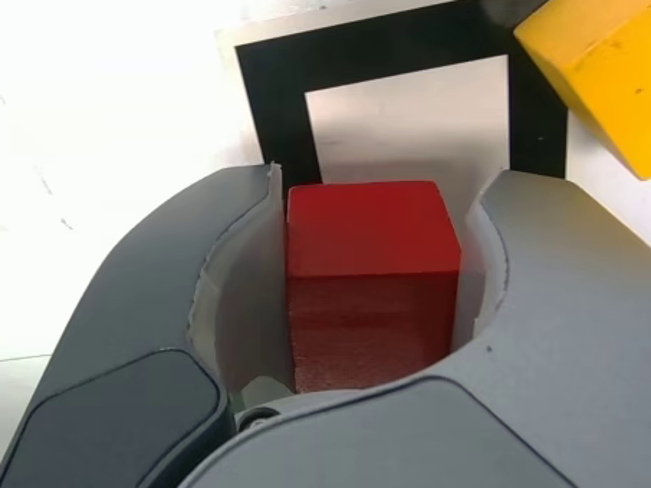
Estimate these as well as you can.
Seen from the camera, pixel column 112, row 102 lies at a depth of 17.3 cm.
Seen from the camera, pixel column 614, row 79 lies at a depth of 13.3 cm.
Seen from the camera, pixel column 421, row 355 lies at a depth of 13.3 cm.
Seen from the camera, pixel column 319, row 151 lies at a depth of 18.4 cm.
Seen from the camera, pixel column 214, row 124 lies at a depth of 17.8 cm.
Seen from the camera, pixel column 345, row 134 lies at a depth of 18.1 cm.
